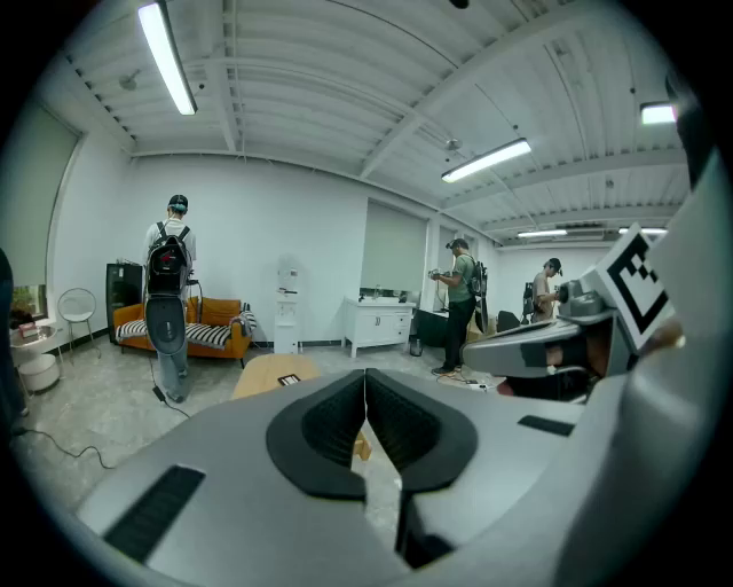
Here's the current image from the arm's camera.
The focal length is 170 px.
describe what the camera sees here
A fisheye view over a grey gripper with black fingers shows a white-walled room with several people wearing backpack gear, some furniture and tube lights on the ceiling.

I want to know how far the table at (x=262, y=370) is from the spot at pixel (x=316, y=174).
2.7 m

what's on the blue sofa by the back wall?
The sofa is actually orange, and it has black and white striped fabric on it.

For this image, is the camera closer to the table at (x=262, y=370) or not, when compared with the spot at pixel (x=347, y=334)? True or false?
true

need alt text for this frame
Wide-angle gripper view of people with backpacks working in a bright room furnished like a home.

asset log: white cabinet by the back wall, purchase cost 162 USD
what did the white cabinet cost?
The white cabinet cost 162 USD.

